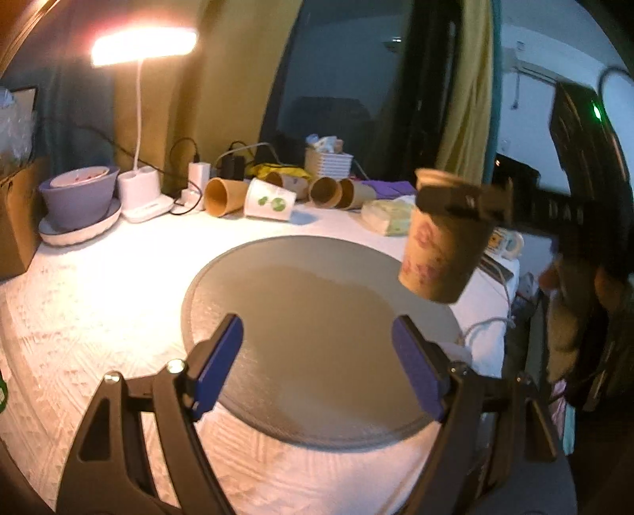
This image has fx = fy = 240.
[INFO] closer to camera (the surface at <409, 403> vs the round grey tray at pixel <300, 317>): The surface at <409, 403>.
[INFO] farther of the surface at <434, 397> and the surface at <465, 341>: The surface at <465, 341>.
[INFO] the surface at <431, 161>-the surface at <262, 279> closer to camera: The surface at <262, 279>.
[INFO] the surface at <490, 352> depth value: 21.6 cm.
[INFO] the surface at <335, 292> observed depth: 27.4 cm.
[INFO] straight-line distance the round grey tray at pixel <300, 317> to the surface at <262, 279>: 7.1 cm.
